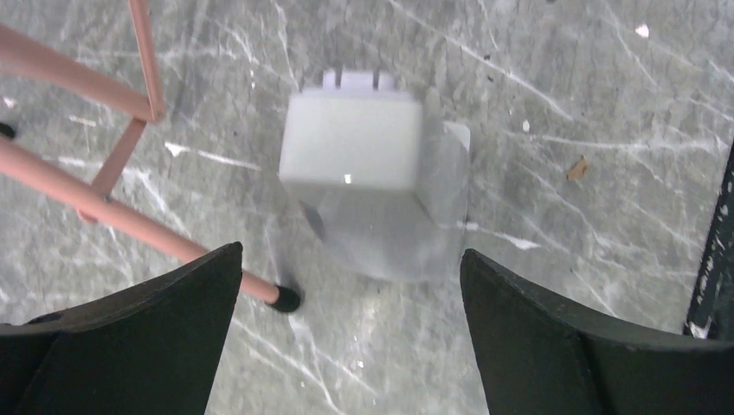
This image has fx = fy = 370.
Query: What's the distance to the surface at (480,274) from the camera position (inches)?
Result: Roughly 4.8 inches from the viewpoint.
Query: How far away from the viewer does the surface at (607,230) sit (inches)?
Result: It's about 10.4 inches away.
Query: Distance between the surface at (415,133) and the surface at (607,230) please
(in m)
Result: Estimated: 0.235 metres.
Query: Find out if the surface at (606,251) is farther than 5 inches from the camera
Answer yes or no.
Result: yes
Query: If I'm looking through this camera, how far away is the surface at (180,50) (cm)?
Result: Looks like 34.0 centimetres.
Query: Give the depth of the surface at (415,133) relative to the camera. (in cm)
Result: Approximately 9.5 centimetres.
